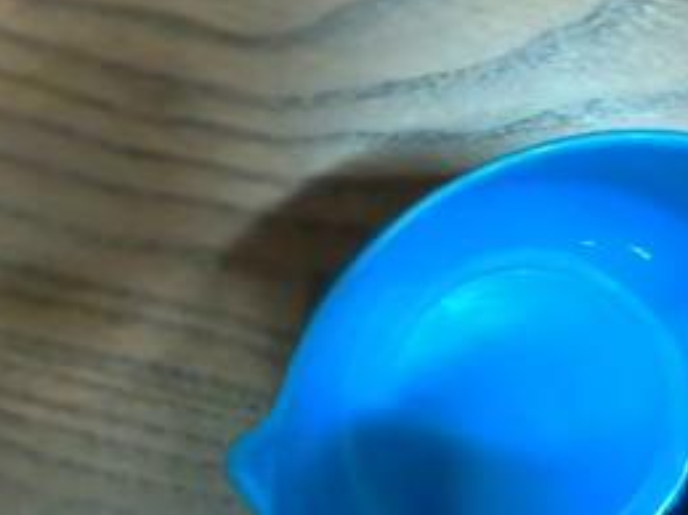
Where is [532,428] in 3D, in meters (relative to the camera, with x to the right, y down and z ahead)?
(0.031, 0.028, 0.147)

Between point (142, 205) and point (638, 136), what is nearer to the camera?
point (638, 136)

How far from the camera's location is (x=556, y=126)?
0.481ft

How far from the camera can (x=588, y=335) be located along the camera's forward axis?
0.146 m

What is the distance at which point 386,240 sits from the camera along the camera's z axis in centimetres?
9.7

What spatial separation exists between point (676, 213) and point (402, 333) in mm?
45

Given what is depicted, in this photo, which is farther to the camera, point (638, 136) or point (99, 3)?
point (99, 3)

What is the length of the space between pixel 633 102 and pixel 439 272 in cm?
4.4

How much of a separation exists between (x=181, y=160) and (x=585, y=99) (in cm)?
6.8

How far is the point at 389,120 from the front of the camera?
144 mm

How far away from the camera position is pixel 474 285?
0.466 feet

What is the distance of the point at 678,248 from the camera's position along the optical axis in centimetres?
13.7

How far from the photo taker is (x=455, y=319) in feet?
0.469

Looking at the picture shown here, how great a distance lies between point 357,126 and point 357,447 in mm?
53

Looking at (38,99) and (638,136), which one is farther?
(38,99)

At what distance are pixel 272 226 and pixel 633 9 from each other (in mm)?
71

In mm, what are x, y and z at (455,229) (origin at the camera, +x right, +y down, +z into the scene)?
(17, -4, 134)

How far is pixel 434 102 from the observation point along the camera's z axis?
14.5 cm

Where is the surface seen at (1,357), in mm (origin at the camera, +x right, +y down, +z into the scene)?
(-58, 17, 142)

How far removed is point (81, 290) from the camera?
0.466ft

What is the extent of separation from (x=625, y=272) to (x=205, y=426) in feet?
0.239
